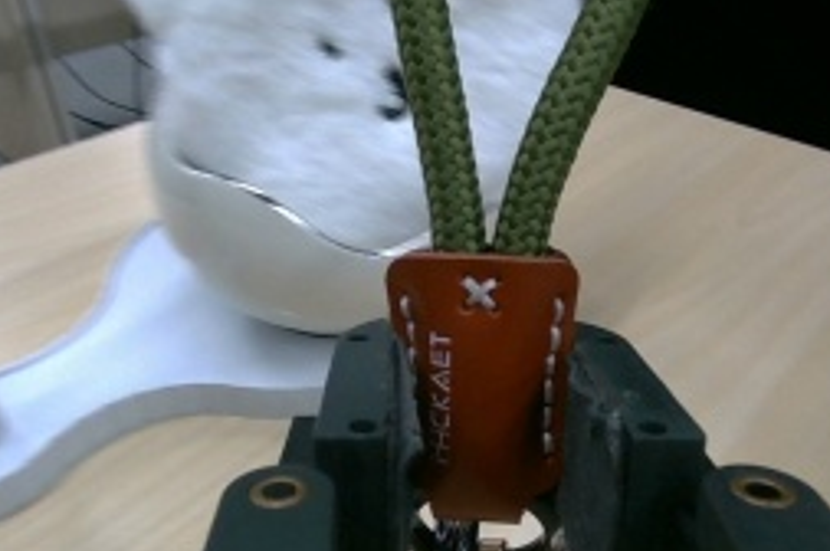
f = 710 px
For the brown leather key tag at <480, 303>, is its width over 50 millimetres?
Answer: No
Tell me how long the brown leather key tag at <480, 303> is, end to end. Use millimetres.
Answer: 35 millimetres
